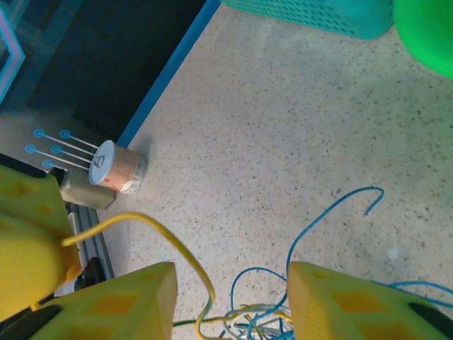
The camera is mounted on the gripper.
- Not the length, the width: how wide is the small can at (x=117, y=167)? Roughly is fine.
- 9 cm.
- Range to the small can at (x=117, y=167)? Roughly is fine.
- 42 cm.
